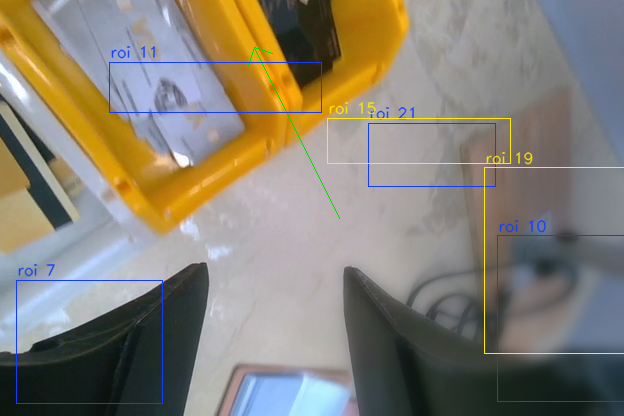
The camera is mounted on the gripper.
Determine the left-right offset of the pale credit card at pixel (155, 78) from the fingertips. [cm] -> left: 9.1
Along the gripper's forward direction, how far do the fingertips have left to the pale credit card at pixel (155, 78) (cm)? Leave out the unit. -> 16.7
